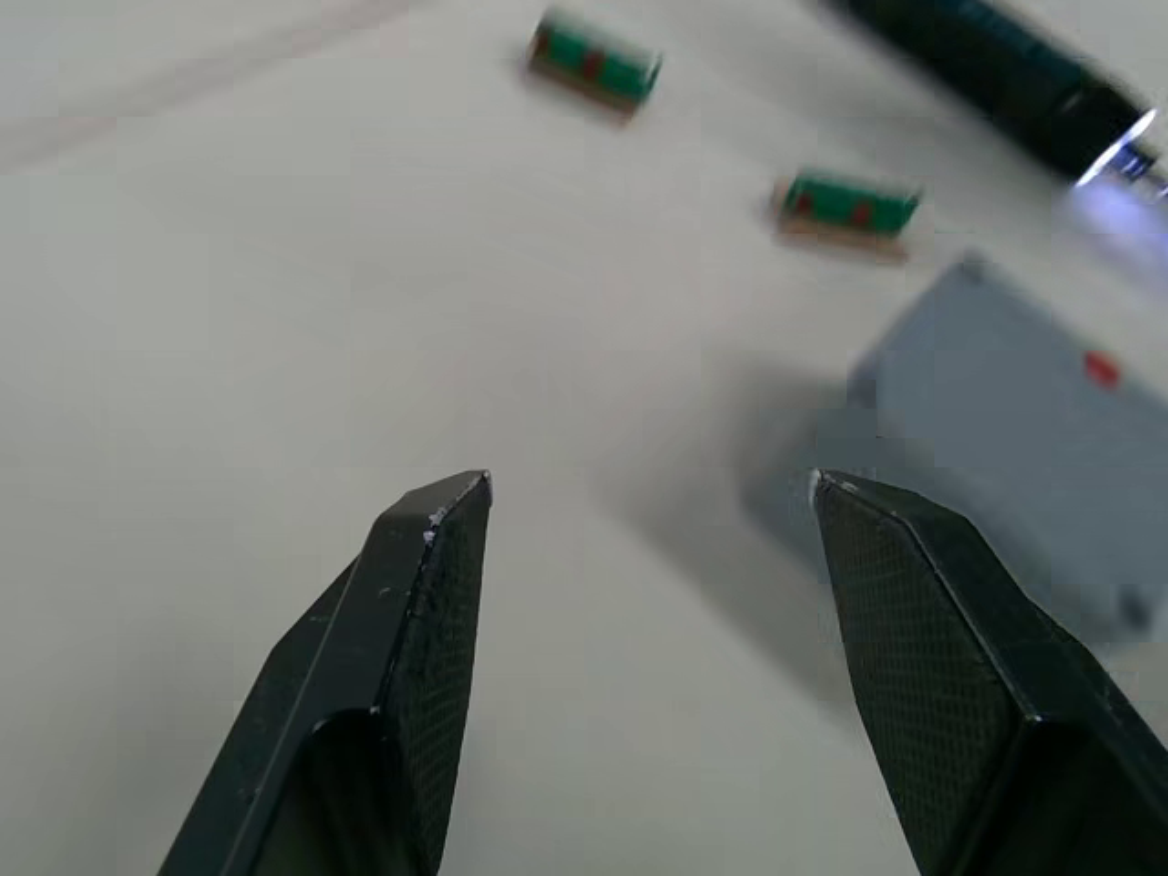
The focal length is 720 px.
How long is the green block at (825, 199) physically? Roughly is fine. 5 centimeters
